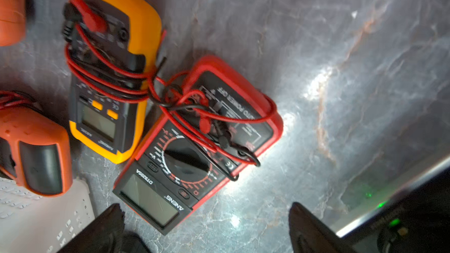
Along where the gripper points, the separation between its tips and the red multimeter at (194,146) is 6.3cm.
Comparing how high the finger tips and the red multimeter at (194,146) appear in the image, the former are lower.
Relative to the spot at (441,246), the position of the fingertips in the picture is higher.
